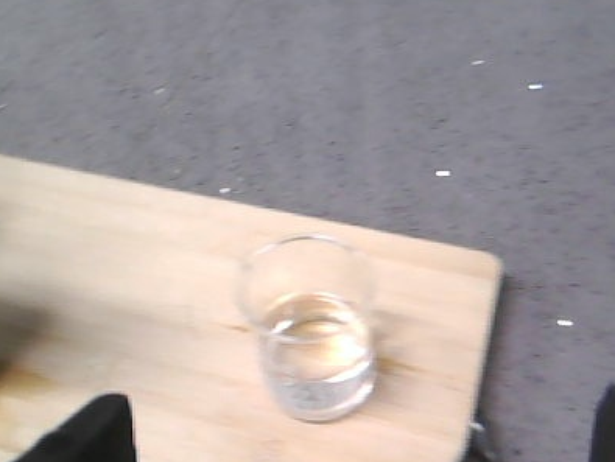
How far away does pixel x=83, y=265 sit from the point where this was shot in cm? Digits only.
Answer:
36.2
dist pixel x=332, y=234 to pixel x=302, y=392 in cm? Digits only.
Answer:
10.2
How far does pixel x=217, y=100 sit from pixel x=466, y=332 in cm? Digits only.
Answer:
23.1
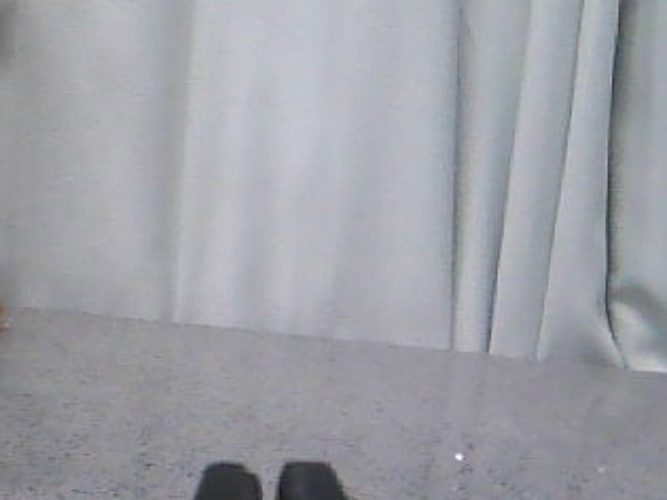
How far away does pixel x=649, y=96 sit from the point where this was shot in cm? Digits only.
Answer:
69.4
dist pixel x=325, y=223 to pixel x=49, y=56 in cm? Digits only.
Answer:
21.6
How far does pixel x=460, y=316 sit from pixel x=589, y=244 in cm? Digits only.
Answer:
10.0
